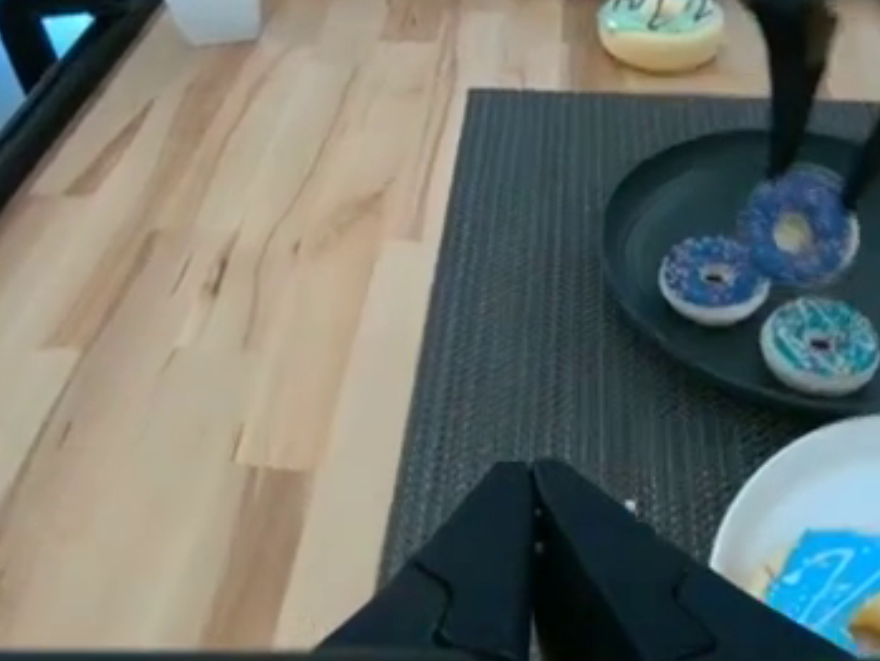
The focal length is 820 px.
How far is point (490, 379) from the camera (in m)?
0.373
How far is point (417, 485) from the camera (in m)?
0.337
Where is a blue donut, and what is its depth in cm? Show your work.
Location: (798, 225)
Opposite edges: (778, 180), (828, 282)
Apparent span = sqrt((828 - 778)^2 + (282 - 180)^2) = 114 px
True span: about 4.6 cm
Distance = focal length * true span / apparent span = 820 * 4.6 / 114 = 33.1 cm
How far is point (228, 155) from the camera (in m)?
0.499
